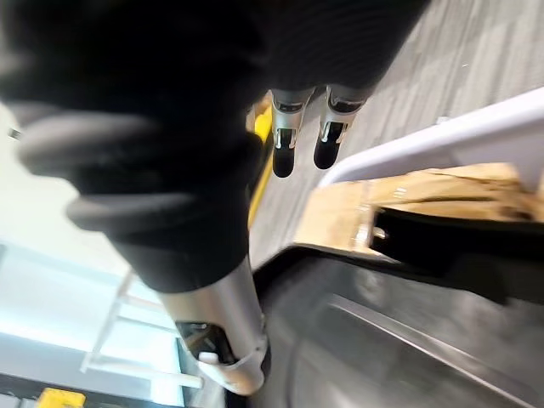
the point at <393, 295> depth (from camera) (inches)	4.1
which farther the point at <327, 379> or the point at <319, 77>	point at <327, 379>
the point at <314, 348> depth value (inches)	4.6
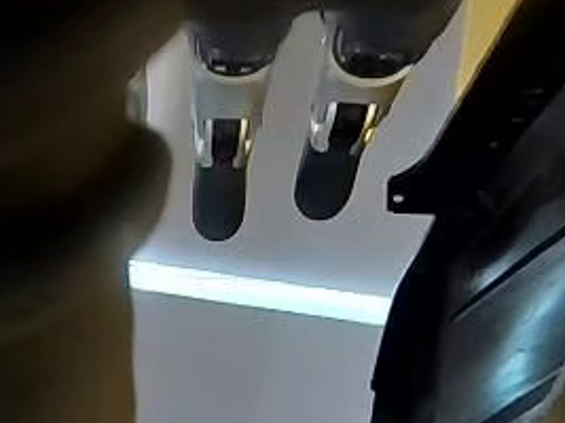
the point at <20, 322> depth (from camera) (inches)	2.1
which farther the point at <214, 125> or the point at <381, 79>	point at <214, 125>
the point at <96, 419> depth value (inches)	2.5
